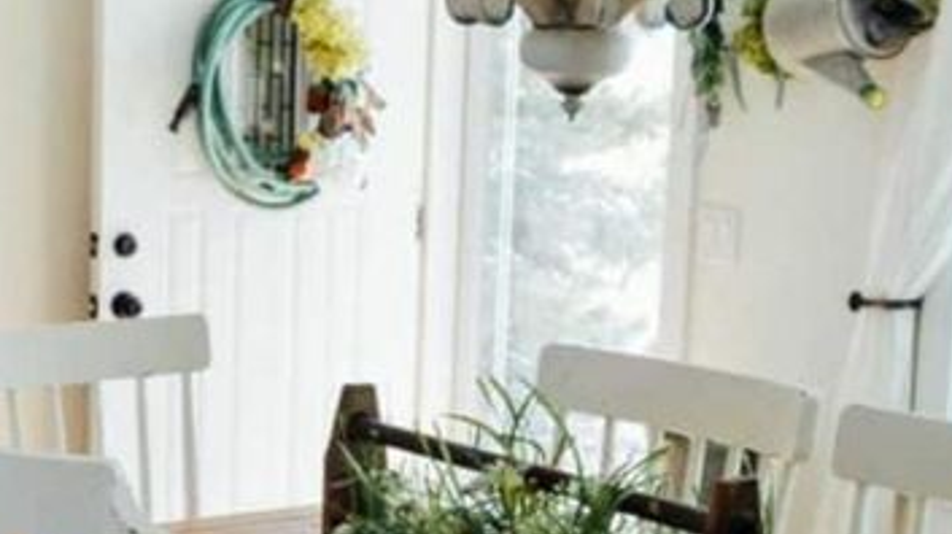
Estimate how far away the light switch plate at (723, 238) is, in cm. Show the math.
Endpoints: (720, 204), (720, 266)
Real span ≈ 13.2 cm
Span in pixels = 266 − 204 = 62 px
Focal length ≈ 2190 px
Distance from the camera = focal length × real span ÷ span in pixels = 2190 × 13.2 ÷ 62 = 466.3 cm
